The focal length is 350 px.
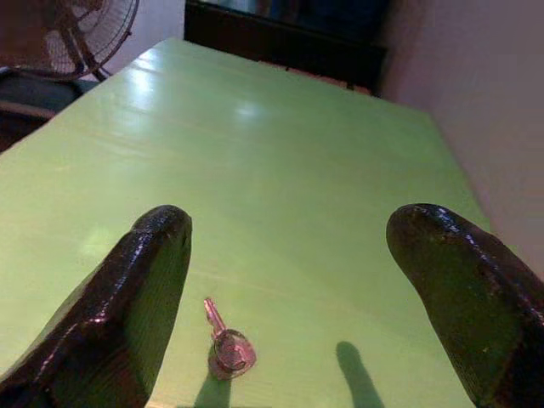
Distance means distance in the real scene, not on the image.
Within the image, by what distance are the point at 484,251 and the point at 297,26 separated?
2.960 ft

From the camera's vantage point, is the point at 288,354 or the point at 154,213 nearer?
the point at 154,213

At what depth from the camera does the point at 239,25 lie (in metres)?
0.858

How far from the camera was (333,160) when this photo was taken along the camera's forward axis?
0.377 meters

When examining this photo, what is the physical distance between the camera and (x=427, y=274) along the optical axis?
86mm

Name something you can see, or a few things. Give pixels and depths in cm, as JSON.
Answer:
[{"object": "small silver key", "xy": [224, 344], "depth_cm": 19.4}]

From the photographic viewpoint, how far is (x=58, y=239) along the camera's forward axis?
0.227 metres

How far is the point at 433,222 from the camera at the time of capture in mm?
86

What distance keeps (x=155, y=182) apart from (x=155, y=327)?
233 mm

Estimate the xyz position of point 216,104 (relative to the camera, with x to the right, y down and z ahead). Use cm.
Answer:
(-6.9, -11.4, 41.9)

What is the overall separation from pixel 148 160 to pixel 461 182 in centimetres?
34.2

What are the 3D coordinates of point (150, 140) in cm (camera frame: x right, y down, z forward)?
(-11.8, -5.6, 33.2)

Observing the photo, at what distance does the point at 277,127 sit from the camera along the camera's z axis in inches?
16.05

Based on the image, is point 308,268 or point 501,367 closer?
point 501,367

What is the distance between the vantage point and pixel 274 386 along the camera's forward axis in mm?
183

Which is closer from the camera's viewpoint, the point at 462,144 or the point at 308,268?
the point at 308,268

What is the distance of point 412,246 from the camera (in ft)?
0.303

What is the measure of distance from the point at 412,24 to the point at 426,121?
1.343 ft
